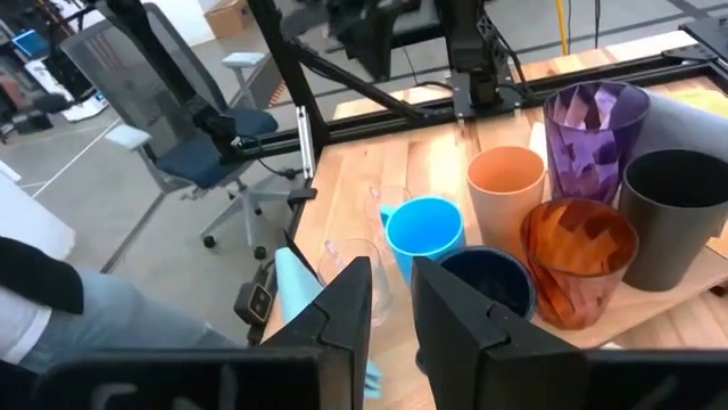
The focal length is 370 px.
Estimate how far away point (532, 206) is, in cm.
36.4
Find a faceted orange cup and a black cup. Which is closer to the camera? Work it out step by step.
Faceted orange cup: pixel (580, 239), depth ≈ 36.0 cm
Black cup: pixel (663, 215), depth ≈ 30.0 cm
Depths: 30.0 < 36.0
Answer: black cup
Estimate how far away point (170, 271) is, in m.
2.045
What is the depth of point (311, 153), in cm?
78.5
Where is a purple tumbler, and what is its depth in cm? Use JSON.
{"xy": [595, 112], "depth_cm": 40.4}
